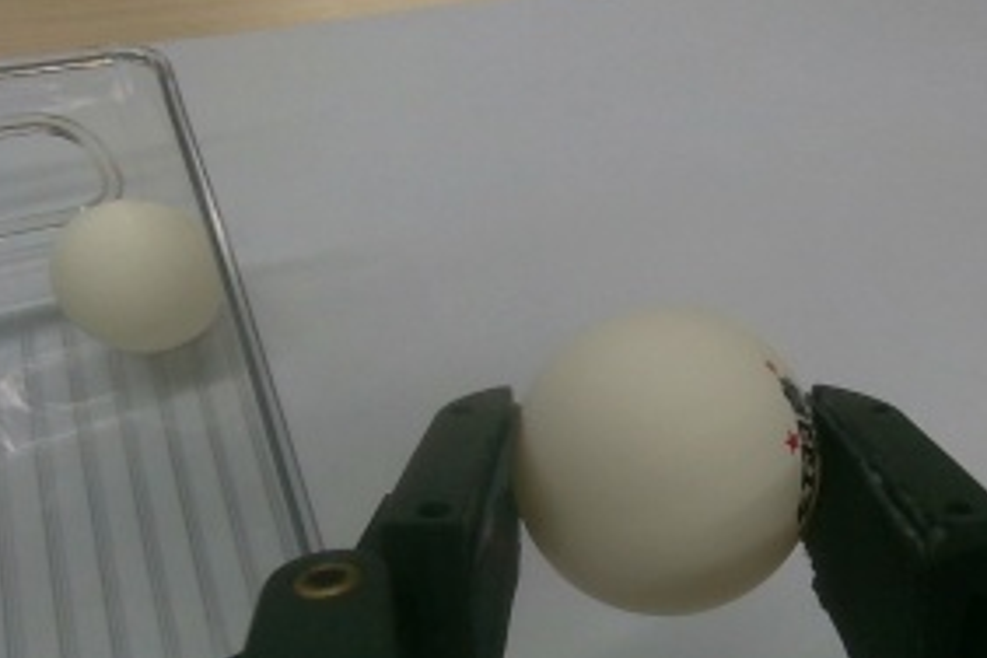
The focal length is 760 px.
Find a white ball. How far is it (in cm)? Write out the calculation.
Position in the image: (138, 281)
Opposite edges: (138, 201), (138, 351)
Apparent span = 351 - 201 = 150 px
True span ≈ 3.9 cm
Depth = focal length * true span / apparent span = 760 * 3.9 / 150 = 19.8 cm
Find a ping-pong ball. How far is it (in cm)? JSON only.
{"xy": [666, 456], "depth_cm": 7.2}
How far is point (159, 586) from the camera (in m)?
0.183
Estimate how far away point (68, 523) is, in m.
0.188
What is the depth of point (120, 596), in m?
0.181
